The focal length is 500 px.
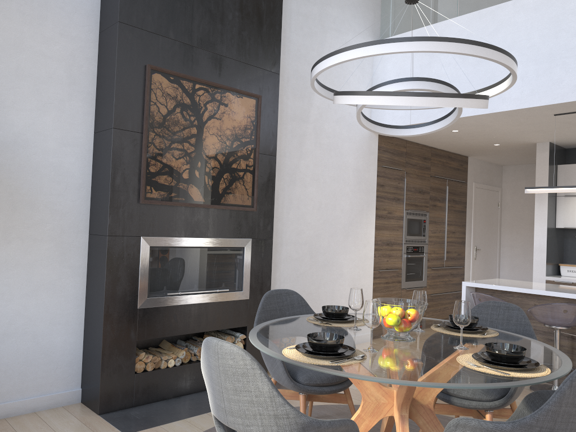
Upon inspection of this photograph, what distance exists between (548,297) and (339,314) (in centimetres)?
269

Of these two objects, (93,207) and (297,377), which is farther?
(93,207)

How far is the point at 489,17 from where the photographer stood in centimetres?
488

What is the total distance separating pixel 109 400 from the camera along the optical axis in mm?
3395

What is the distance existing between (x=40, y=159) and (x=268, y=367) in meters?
2.06

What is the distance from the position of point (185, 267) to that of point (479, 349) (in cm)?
224

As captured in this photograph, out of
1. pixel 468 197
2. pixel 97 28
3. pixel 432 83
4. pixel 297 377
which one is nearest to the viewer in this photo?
pixel 432 83

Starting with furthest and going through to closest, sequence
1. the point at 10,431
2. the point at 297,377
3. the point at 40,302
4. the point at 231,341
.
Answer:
the point at 231,341 > the point at 40,302 > the point at 10,431 > the point at 297,377

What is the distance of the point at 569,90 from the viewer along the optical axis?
432 cm

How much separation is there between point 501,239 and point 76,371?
6966 mm

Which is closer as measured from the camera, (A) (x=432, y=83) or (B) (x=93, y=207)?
(A) (x=432, y=83)

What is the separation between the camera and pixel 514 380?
1.85 m

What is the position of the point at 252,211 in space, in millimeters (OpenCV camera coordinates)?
(-299, -36, 4243)

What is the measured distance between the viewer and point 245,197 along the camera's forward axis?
4.17 meters

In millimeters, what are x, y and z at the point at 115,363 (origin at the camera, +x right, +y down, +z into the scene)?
(-1186, 1009, 3420)

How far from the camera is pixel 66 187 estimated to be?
3496 millimetres

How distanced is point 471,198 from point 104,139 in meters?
5.78

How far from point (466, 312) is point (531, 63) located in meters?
3.23

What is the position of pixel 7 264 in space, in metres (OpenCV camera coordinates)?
(-1.83, 0.31, 3.25)

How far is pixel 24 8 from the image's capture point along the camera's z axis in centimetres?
330

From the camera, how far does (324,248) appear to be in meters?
5.34

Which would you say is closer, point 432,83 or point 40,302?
point 432,83

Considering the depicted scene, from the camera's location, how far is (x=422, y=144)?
6.64 meters
